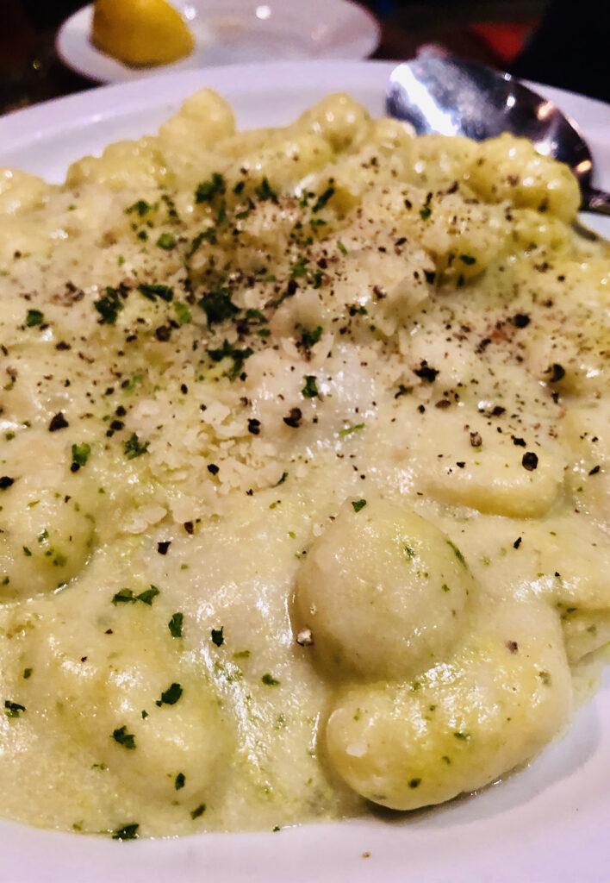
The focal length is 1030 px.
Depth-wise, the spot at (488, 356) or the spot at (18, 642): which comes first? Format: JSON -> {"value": "spot at (18, 642)"}
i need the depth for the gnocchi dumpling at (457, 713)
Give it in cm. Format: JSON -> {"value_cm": 12.1}
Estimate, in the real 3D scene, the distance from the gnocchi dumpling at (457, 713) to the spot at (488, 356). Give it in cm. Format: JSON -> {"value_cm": 6.0}
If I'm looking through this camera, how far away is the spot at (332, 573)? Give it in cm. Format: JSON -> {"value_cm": 12.6}
